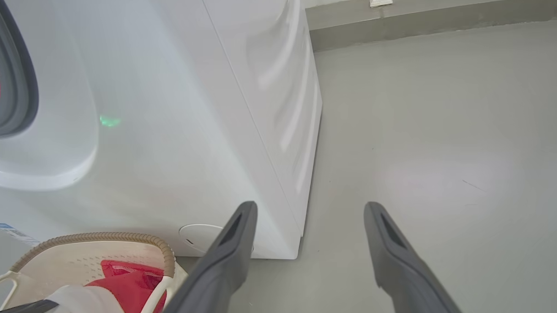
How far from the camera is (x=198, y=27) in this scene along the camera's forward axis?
7.58 inches

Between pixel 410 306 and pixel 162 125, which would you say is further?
pixel 162 125

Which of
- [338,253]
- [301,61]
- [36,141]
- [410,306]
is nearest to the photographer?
[410,306]

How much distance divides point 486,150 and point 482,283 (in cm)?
24.7

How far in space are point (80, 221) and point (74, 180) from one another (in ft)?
0.39

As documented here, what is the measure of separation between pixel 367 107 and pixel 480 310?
0.45 metres

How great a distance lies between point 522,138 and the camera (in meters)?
0.44

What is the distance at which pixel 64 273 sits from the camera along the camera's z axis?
433 mm

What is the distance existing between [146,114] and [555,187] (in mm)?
555

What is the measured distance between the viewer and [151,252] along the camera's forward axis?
14.62 inches

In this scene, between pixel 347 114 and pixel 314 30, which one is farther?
pixel 314 30

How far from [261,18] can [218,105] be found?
143mm

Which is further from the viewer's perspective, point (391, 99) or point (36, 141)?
point (391, 99)

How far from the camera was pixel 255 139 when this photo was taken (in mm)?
273

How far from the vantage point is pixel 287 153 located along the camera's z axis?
0.37 metres

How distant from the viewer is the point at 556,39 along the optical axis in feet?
1.95

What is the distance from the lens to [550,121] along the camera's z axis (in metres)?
0.45

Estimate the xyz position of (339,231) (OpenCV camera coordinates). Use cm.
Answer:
(10.0, 12.4, 42.9)

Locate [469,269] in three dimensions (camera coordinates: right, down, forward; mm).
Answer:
(256, 152, 331)

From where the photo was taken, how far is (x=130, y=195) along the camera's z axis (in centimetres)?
32.3

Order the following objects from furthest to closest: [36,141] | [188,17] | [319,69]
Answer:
[319,69]
[36,141]
[188,17]

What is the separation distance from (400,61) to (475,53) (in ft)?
0.61

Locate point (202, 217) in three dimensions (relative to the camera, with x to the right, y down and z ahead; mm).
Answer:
(-92, 74, 332)
